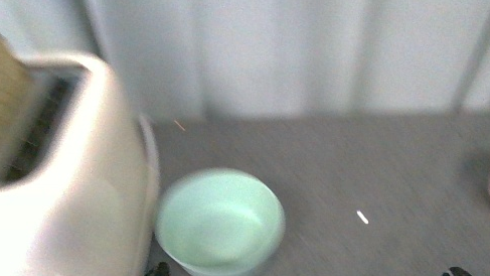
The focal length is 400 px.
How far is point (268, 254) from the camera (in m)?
0.379
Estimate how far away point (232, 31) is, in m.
0.481
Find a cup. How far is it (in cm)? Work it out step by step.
Pixel: (221, 220)
Edges: (170, 187), (266, 257)
Apparent size = sqrt((266 - 170)^2 + (257 - 187)^2) = 119 px
Actual size ≈ 11.7 cm
Distance = focal length * actual size / apparent size = 400 * 11.7 / 119 = 39.3 cm
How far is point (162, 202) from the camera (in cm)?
40.1
